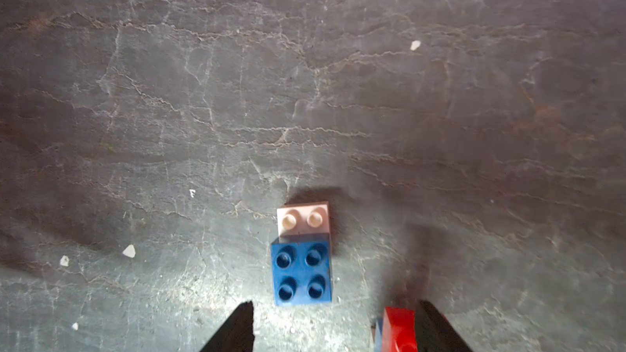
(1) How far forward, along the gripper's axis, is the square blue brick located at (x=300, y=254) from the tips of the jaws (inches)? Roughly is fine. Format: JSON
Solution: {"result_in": 2}
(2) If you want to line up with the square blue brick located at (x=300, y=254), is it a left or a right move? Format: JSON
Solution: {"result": "left"}
